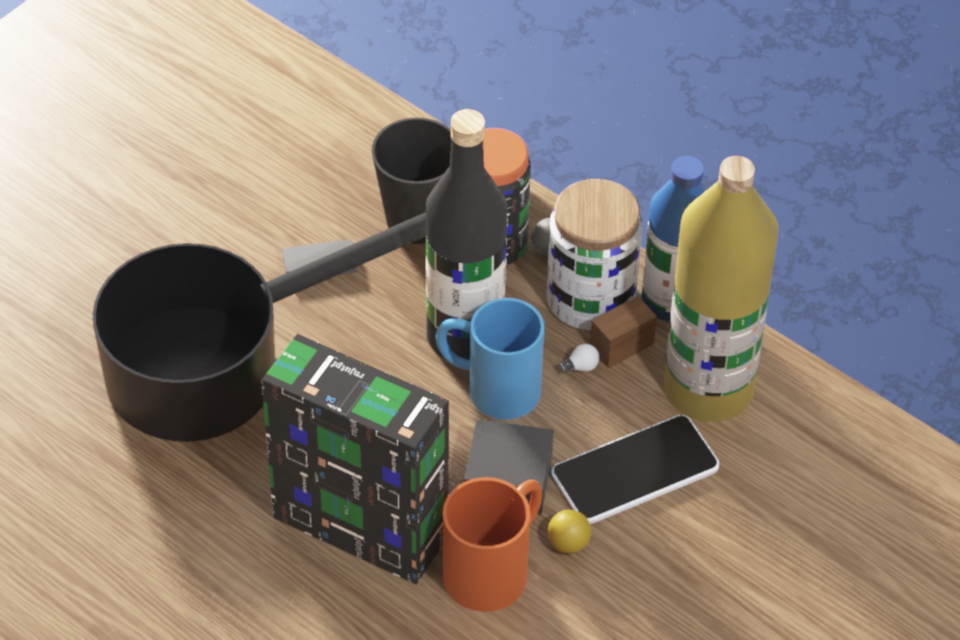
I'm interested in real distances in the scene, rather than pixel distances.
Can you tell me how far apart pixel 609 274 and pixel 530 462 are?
0.684ft

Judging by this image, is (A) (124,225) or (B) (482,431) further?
(A) (124,225)

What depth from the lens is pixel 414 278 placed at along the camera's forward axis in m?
2.634

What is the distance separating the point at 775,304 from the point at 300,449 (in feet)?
4.025

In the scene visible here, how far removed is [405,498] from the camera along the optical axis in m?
2.305

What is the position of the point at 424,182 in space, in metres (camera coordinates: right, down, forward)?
(-0.054, -0.134, 2.573)

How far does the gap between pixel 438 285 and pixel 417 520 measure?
26.6cm

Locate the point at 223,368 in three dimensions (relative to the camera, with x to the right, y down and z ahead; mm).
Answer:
(-249, 47, 2554)

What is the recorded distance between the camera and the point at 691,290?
7.856 ft

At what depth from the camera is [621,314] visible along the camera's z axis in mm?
2552

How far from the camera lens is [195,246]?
99.72 inches

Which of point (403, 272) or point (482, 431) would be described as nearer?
point (482, 431)

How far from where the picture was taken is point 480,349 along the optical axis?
245.8 cm

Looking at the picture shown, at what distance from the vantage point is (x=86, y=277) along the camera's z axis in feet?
8.626

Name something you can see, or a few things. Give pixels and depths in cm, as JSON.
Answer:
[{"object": "bottle", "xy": [464, 236], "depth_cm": 242.2}, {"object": "box", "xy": [357, 457], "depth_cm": 229.7}]

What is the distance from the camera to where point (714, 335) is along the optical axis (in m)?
2.424

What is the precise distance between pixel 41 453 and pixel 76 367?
106mm

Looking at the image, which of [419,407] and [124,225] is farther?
[124,225]
